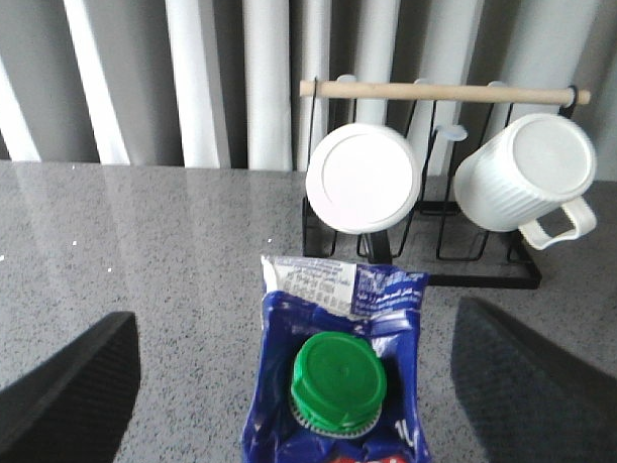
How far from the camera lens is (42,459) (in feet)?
0.23

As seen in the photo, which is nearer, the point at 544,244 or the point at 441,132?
the point at 441,132

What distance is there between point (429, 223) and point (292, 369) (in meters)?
0.41

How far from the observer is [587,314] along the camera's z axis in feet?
1.51

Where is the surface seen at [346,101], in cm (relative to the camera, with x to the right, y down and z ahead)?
(4.6, -15.8, 59.3)

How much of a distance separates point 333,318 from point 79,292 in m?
0.35

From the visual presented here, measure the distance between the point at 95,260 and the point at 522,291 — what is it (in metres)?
0.42

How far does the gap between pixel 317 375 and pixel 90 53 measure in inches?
20.53

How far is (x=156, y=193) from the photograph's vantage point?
0.59 m

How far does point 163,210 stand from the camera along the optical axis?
56.1 centimetres

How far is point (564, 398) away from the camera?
0.236 ft

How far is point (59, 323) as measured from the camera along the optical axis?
427 millimetres

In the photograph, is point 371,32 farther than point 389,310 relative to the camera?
Yes

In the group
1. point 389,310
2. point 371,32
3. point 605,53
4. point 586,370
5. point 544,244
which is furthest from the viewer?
point 605,53

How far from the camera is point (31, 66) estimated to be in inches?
22.52

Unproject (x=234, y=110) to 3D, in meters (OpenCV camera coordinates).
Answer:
(-0.094, -0.154, 0.623)

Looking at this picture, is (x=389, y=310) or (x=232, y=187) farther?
(x=232, y=187)

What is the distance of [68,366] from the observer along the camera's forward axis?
8.0 centimetres

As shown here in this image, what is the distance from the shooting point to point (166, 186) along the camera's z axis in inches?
23.67

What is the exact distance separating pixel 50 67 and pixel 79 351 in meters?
0.61

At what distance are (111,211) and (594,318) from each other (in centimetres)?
50.0

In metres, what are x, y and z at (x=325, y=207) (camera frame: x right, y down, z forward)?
(0.013, -0.019, 0.382)

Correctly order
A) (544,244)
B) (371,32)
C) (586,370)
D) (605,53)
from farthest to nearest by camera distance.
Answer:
(605,53)
(371,32)
(544,244)
(586,370)
